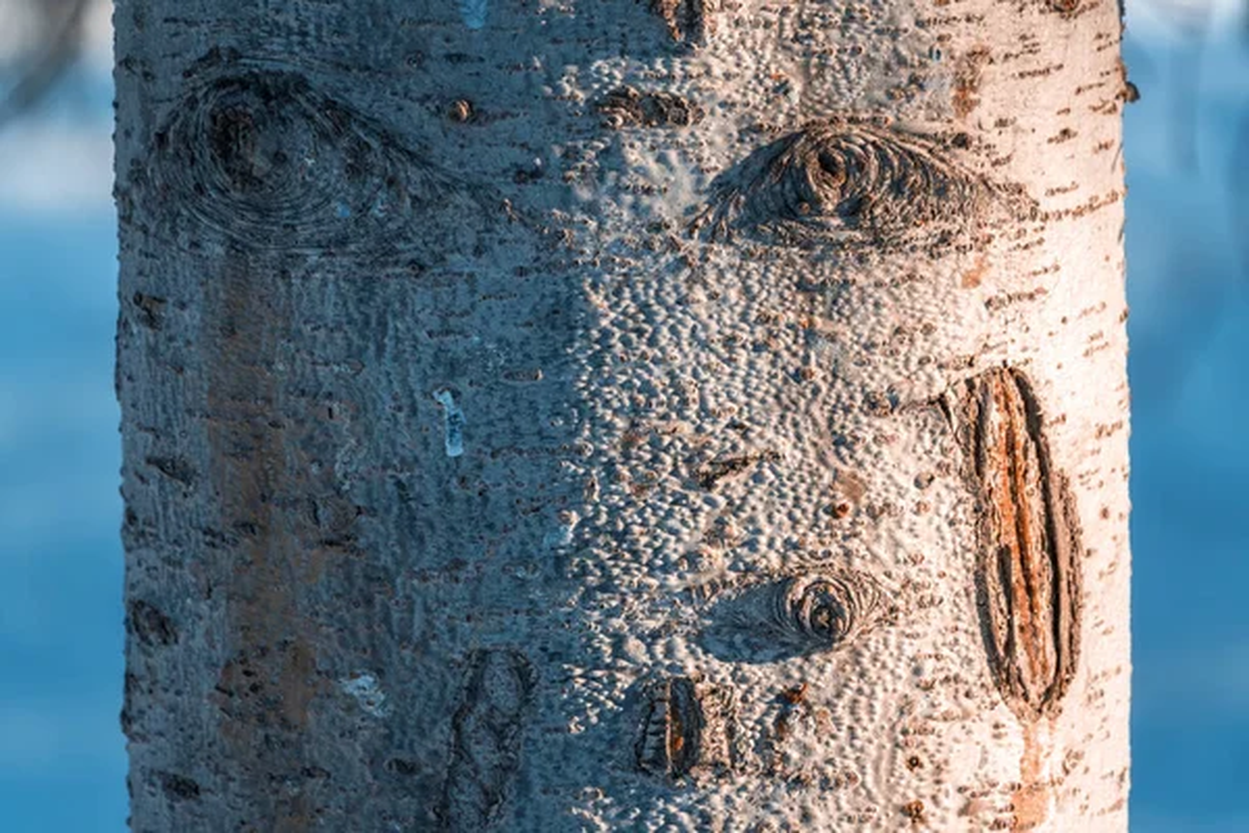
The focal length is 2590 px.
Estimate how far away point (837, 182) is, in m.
0.71
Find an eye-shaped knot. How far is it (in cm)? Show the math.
Pixel: (852, 190)
Edges: (715, 190), (1014, 190)
Size in pixels = 1014 − 715 = 299 px
Actual size ≈ 8.3 cm
Distance = focal length × actual size ÷ size in pixels = 2590 × 8.3 ÷ 299 = 71.9 cm
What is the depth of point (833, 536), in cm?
72.5
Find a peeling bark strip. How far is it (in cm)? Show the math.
Pixel: (1023, 540)
Edges: (998, 369), (1043, 711)
Size in pixels = √((1043 − 998)² + (711 − 369)²) = 345 px
Actual size ≈ 10.0 cm
Distance = focal length × actual size ÷ size in pixels = 2590 × 10.0 ÷ 345 = 75.1 cm
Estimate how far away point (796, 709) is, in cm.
72.8
